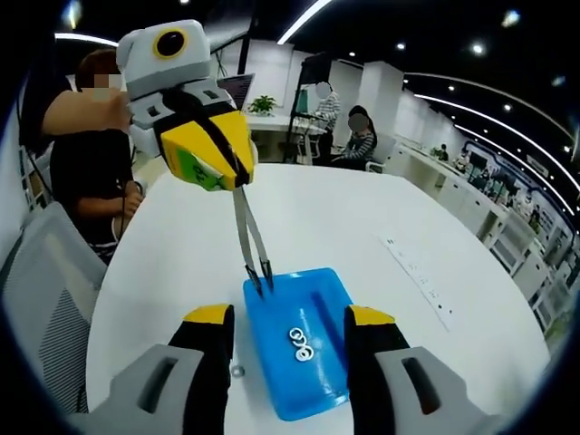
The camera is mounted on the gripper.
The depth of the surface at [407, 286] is 30.6 centimeters.
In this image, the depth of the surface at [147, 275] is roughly 23.6 centimeters.
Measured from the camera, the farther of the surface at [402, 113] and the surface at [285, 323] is the surface at [402, 113].
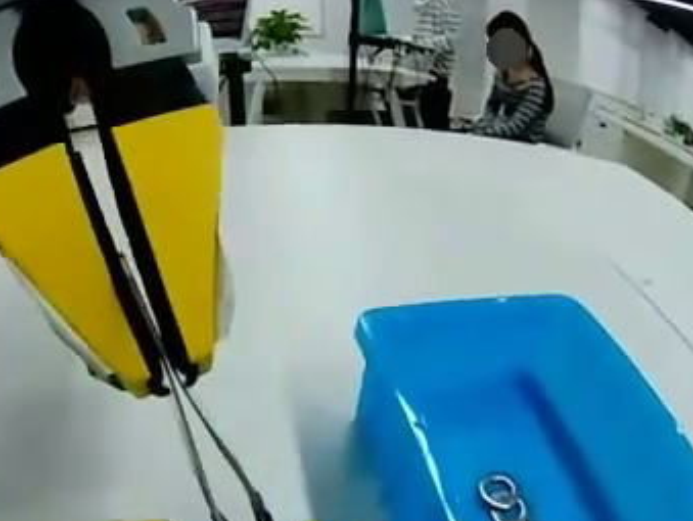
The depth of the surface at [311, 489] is 15.0 centimeters.
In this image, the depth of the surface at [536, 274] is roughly 33.0 centimeters.
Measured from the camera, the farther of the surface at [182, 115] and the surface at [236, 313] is the surface at [236, 313].
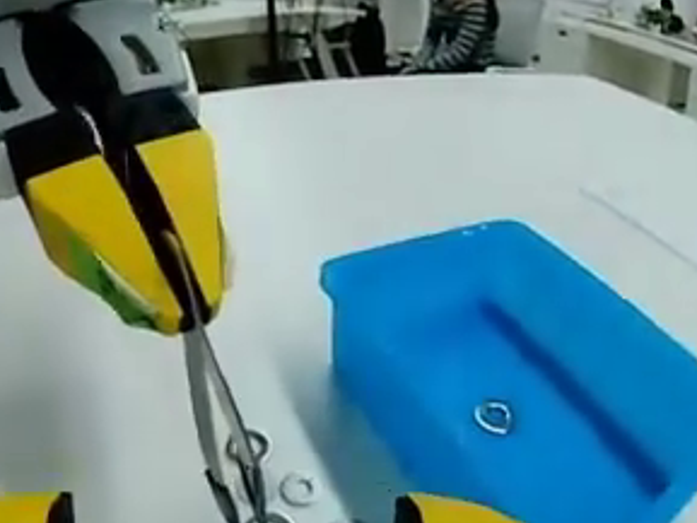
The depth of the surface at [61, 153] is 11.1 centimeters.
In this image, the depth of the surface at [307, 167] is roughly 46.2 centimeters.
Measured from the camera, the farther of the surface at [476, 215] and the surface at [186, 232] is the surface at [476, 215].
